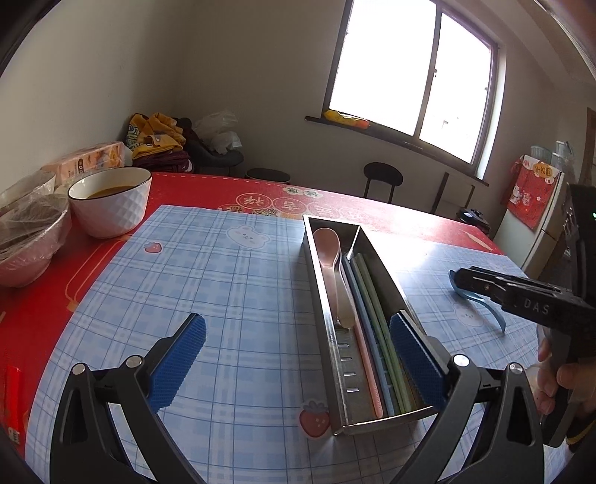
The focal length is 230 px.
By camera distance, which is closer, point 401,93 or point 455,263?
point 455,263

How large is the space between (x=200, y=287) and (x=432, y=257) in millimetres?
407

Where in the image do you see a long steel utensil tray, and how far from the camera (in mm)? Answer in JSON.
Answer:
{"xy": [320, 298], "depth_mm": 193}

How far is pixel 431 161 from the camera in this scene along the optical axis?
1.26 metres

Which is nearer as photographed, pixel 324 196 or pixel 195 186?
pixel 195 186

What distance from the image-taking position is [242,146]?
114.3 centimetres

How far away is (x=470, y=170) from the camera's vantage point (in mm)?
1410

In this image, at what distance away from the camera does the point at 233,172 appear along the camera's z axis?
3.846 ft

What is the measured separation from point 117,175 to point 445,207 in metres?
1.85

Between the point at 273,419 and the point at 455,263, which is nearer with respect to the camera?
the point at 273,419

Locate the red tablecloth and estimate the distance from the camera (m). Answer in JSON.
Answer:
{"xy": [223, 186], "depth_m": 0.492}

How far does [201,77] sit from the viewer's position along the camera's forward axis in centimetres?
91.0

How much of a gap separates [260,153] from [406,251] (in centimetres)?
102.5

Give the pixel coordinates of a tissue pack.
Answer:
(93,160)

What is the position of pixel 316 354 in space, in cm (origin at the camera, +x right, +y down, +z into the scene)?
(1.8, 9.4, 18.7)

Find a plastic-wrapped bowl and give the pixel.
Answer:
(26,238)

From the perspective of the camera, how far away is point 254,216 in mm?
390

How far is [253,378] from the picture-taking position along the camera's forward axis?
156mm

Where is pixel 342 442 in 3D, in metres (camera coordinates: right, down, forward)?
(0.034, 0.140, 0.119)

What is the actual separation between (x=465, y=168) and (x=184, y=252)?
2.00 meters

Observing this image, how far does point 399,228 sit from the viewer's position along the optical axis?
1.583 ft
